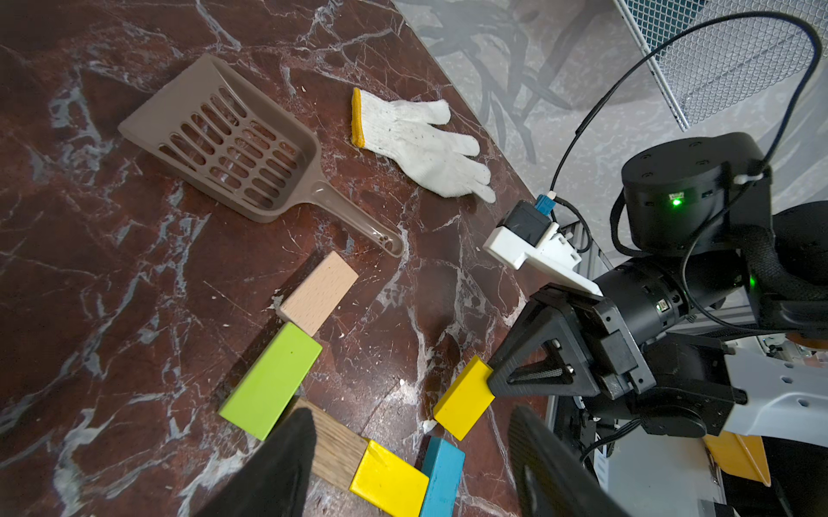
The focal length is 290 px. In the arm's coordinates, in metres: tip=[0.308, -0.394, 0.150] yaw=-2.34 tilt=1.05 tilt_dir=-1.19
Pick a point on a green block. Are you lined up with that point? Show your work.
Green block: pixel (254, 406)
Spot straight below the gripper: (295, 413)
Offset right in the picture ~ -0.029 m
Offset up in the picture ~ 0.004 m
Picture right, in the arm's axes = (cos(yaw), sin(yaw)) = (cos(-2.34), sin(-2.34)) = (-0.696, -0.718)
Picture up, in the arm's axes = (-sin(yaw), cos(yaw)) = (0.718, -0.696)
Move = offset right * picture right + offset up * picture up = -0.029 * (-0.696, -0.718) + 0.004 * (0.718, -0.696) = (0.023, 0.018) m
New position = tip + move = (0.308, -0.394) + (0.023, 0.018) = (0.331, -0.376) m
Length of the move = sqrt(0.023**2 + 0.018**2) = 0.029 m
Lined up (within 0.02 m)? 0.029 >= 0.02, so no
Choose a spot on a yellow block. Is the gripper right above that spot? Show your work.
Yellow block: pixel (389, 483)
Spot straight below the gripper: (295, 413)
Offset right in the picture ~ 0.067 m
Offset up in the picture ~ -0.042 m
Picture right, in the arm's axes = (cos(yaw), sin(yaw)) = (cos(-2.34), sin(-2.34)) = (-0.696, -0.718)
Picture up, in the arm's axes = (-sin(yaw), cos(yaw)) = (0.718, -0.696)
Move = offset right * picture right + offset up * picture up = 0.067 * (-0.696, -0.718) + (-0.042) * (0.718, -0.696) = (-0.077, -0.019) m
New position = tip + move = (0.308, -0.394) + (-0.077, -0.019) = (0.231, -0.413) m
Length of the move = sqrt((-0.077)**2 + (-0.019)**2) = 0.079 m
Lined up (within 0.02 m)? 0.079 >= 0.02, so no
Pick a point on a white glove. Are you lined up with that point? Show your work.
White glove: pixel (392, 130)
Spot straight below the gripper: (295, 413)
Offset right in the picture ~ 0.058 m
Offset up in the picture ~ 0.266 m
Picture right, in the arm's axes = (cos(yaw), sin(yaw)) = (cos(-2.34), sin(-2.34)) = (-0.696, -0.718)
Picture up, in the arm's axes = (-sin(yaw), cos(yaw)) = (0.718, -0.696)
Move = offset right * picture right + offset up * picture up = 0.058 * (-0.696, -0.718) + 0.266 * (0.718, -0.696) = (0.151, -0.227) m
New position = tip + move = (0.308, -0.394) + (0.151, -0.227) = (0.459, -0.621) m
Length of the move = sqrt(0.151**2 + (-0.227)**2) = 0.273 m
Lined up (within 0.02 m)? 0.273 >= 0.02, so no
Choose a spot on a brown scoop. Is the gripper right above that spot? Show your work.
Brown scoop: pixel (237, 146)
Spot straight below the gripper: (295, 413)
Offset right in the picture ~ -0.076 m
Offset up in the picture ~ 0.174 m
Picture right, in the arm's axes = (cos(yaw), sin(yaw)) = (cos(-2.34), sin(-2.34)) = (-0.696, -0.718)
Picture up, in the arm's axes = (-sin(yaw), cos(yaw)) = (0.718, -0.696)
Move = offset right * picture right + offset up * picture up = -0.076 * (-0.696, -0.718) + 0.174 * (0.718, -0.696) = (0.178, -0.067) m
New position = tip + move = (0.308, -0.394) + (0.178, -0.067) = (0.486, -0.461) m
Length of the move = sqrt(0.178**2 + (-0.067)**2) = 0.190 m
Lined up (within 0.02 m)? 0.190 >= 0.02, so no
